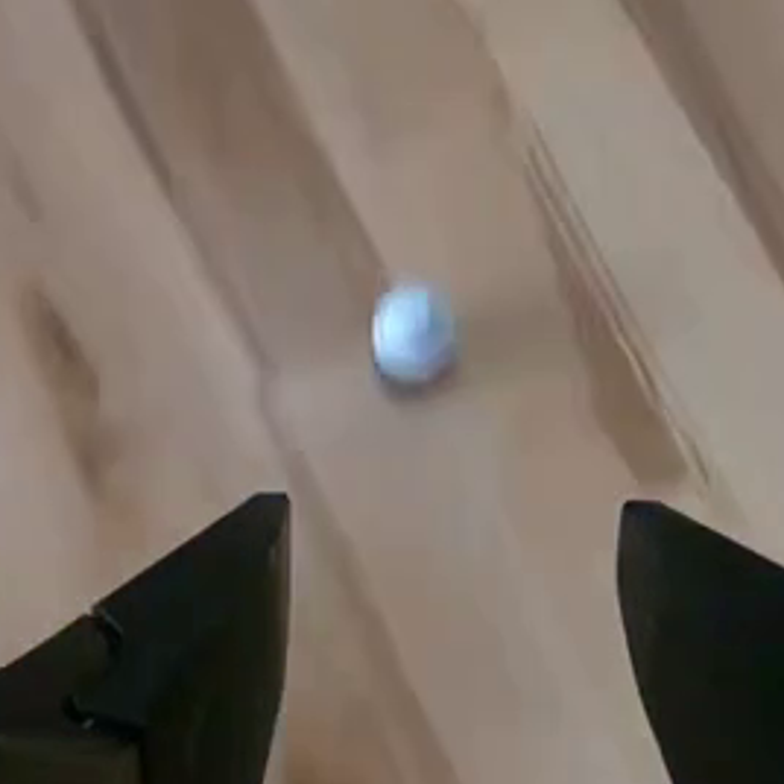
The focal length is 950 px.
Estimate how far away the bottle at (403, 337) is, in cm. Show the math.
Actual size: about 1.8 cm
Opposite edges: (372, 337), (454, 337)
Size in pixels = 454 - 372 = 82 px
Distance = focal length * actual size / size in pixels = 950 * 1.8 / 82 = 20.9 cm
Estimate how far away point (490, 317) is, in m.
0.236
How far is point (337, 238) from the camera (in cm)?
24.0
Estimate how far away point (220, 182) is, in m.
0.242
